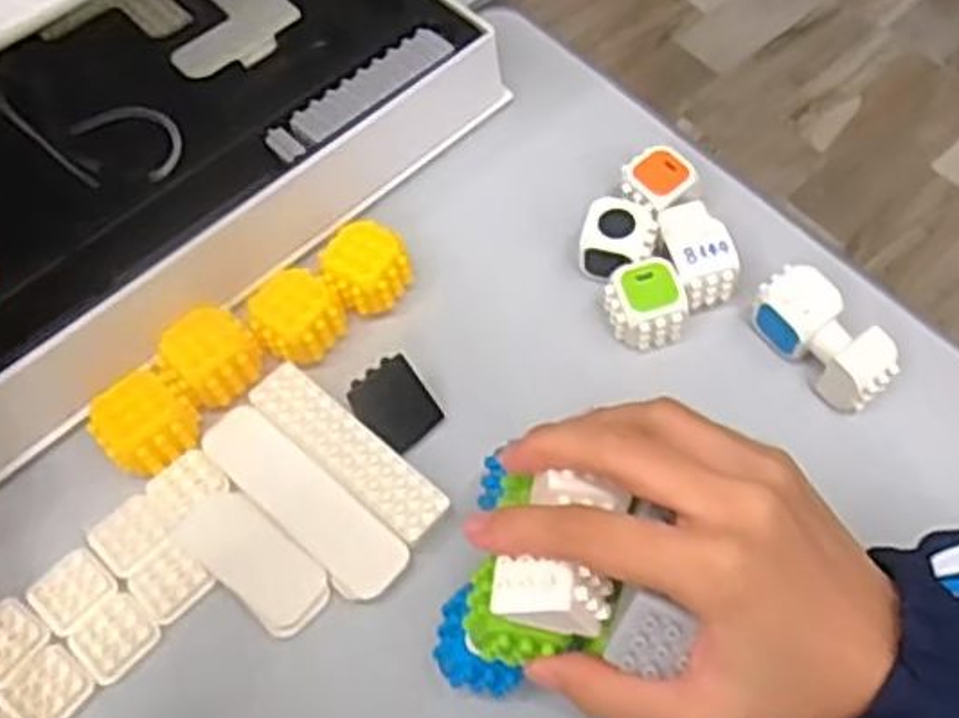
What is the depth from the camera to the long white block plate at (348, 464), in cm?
43.6
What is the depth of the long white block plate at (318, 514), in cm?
43.0
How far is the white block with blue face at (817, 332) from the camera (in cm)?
46.9
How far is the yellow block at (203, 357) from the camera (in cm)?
45.2
